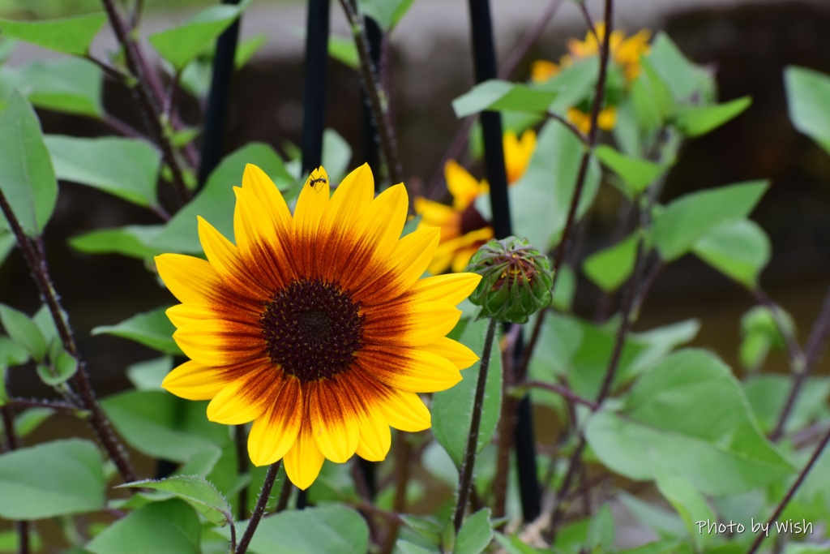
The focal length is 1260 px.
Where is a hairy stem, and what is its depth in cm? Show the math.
Pixel: (474, 429)
Opposite edges: (455, 530), (492, 319)
Size in the image = √((492 − 455)² + (530 − 319)²) = 214 px
Physical size ≈ 7.2 cm
Distance = focal length × physical size / size in the image = 1260 × 7.2 / 214 = 42.4 cm
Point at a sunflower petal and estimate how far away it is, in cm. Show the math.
Pixel: (408, 369)
Opposite edges: (357, 358), (460, 379)
Size in the image = √((460 − 357)² + (379 − 358)²) = 105 px
Physical size ≈ 3.1 cm
Distance = focal length × physical size / size in the image = 1260 × 3.1 / 105 = 37.2 cm
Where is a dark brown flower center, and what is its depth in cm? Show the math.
Pixel: (312, 329)
Opposite edges: (267, 302), (353, 355)
Size in the image = √((353 − 267)² + (355 − 302)²) = 101 px
Physical size ≈ 3.2 cm
Distance = focal length × physical size / size in the image = 1260 × 3.2 / 101 = 39.9 cm
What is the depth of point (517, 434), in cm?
55.2
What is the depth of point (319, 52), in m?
0.479
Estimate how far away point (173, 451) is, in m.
0.522
